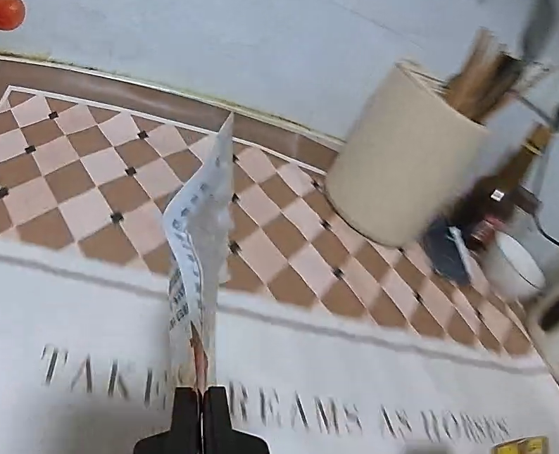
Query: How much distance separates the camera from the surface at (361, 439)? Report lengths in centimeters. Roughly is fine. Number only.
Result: 35
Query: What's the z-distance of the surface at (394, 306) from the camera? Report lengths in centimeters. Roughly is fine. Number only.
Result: 50
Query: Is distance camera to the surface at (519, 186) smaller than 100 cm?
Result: Yes.
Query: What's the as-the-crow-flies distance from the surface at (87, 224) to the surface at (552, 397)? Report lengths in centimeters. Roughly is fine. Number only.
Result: 67
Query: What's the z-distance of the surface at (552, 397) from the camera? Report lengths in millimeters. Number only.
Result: 521
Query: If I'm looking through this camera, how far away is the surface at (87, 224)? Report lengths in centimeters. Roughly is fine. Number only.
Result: 40
